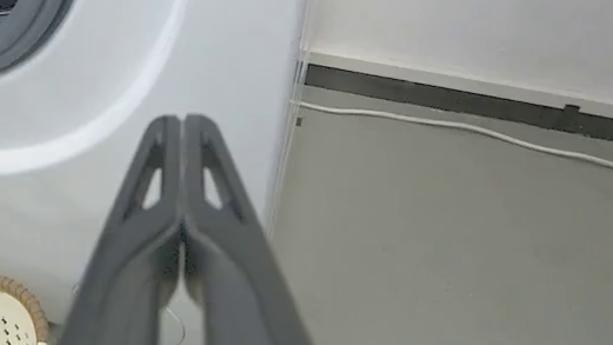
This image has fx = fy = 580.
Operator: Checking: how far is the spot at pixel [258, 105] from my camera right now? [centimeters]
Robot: 34.5 cm
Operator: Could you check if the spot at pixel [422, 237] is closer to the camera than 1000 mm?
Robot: Yes
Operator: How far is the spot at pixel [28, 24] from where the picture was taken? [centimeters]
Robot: 34.5 cm
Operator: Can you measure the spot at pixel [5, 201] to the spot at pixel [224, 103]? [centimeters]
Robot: 23.6 cm
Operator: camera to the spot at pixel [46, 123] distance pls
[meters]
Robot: 0.406 m
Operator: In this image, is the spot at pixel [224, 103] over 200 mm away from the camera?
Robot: Yes
